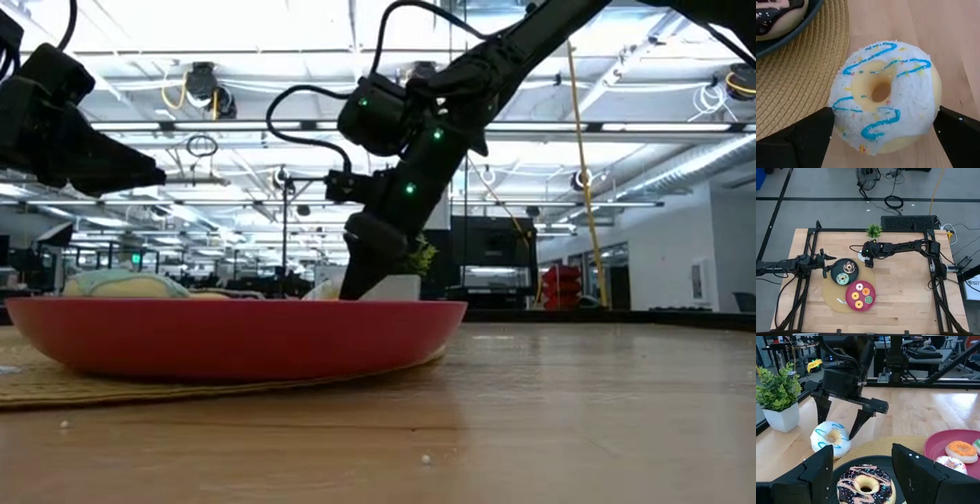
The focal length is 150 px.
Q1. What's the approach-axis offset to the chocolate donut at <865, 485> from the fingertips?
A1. approximately 8.3 cm

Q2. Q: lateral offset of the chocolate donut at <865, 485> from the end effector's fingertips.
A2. right by 1.7 cm

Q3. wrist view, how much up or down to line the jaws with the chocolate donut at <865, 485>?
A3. down by 11.1 cm

